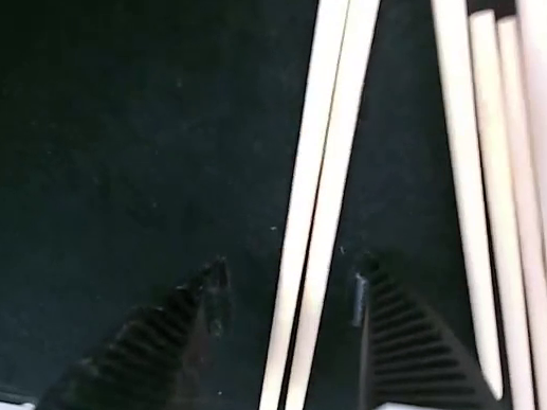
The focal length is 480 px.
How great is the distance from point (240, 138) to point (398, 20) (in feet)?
0.140

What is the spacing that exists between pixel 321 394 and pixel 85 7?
12.8 cm

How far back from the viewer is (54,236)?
130 mm

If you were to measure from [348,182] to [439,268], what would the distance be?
0.036 meters

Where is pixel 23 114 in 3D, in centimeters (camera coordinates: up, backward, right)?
(2.2, -11.5, -6.0)

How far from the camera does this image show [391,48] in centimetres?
10.4

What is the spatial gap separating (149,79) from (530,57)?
0.268ft

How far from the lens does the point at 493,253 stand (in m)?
0.128

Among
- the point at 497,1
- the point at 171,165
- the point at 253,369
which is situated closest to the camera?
the point at 497,1

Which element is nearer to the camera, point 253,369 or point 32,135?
point 32,135

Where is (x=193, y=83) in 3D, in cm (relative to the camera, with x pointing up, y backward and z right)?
(2.8, -10.9, -1.8)

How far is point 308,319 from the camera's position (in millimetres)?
138

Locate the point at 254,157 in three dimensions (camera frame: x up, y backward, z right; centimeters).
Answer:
(1.2, -11.7, -0.5)

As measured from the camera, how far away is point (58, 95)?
112 mm

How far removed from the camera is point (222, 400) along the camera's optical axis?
6.17 inches

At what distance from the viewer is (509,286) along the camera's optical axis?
12.9 cm

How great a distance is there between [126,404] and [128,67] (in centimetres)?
7.1

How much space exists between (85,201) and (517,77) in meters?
0.107

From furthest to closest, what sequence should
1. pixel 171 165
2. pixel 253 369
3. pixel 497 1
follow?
1. pixel 253 369
2. pixel 171 165
3. pixel 497 1

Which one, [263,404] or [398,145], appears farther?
[263,404]

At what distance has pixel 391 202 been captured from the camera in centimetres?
12.1

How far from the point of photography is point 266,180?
4.72 inches

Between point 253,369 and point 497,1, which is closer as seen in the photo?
point 497,1
